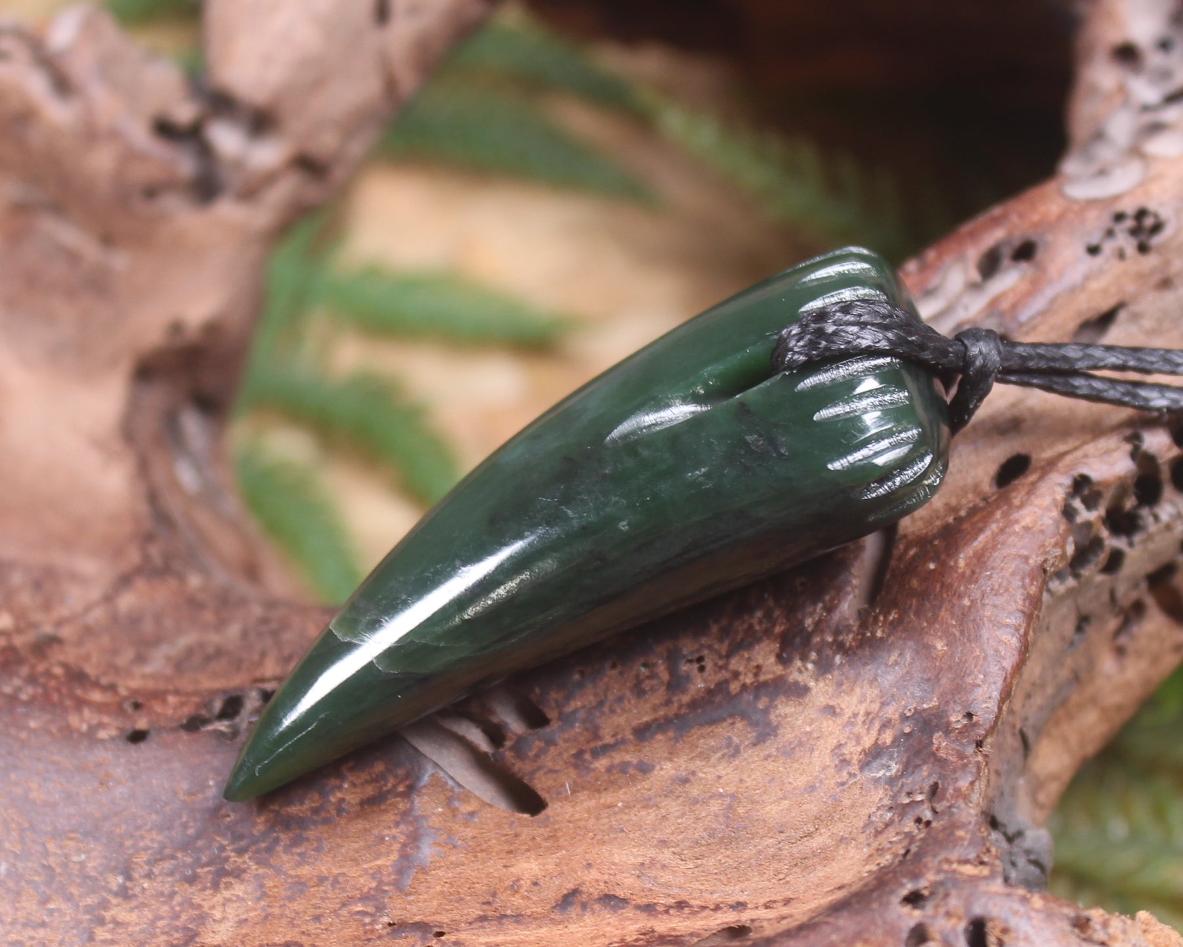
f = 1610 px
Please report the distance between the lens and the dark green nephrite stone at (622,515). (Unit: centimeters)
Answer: 9.1
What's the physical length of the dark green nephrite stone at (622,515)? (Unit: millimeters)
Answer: 48
